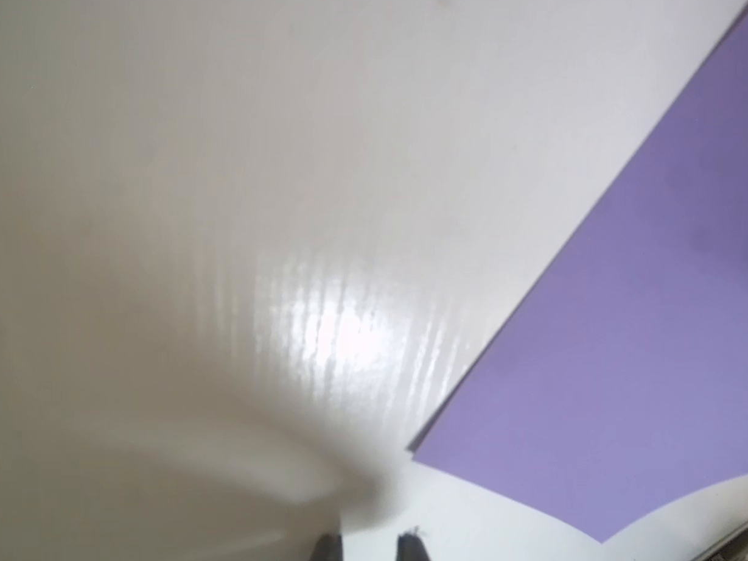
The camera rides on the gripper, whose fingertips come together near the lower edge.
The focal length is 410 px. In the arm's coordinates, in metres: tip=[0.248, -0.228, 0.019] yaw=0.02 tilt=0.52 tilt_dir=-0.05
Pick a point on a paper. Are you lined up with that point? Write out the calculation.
Paper: at (731, 334)
Spot straight below the gripper: (353, 526)
Offset right in the picture ≈ 0.133 m
Offset up in the picture ≈ 0.022 m
Picture right, in the arm's axes = (cos(yaw), sin(yaw)) = (cos(0.02), sin(0.02)) = (1.000, 0.020)
Picture up, in the arm's axes = (-sin(yaw), cos(yaw)) = (-0.020, 1.000)
Move = offset right * picture right + offset up * picture up = 0.133 * (1.000, 0.020) + 0.022 * (-0.020, 1.000) = (0.133, 0.025) m
Goal = tip + move = (0.248, -0.228) + (0.133, 0.025) = (0.381, -0.203) m
Length of the move = sqrt(0.133^2 + 0.025^2) = 0.135 m
Lined up (within 0.02 m)? 0.135 >= 0.02, so no
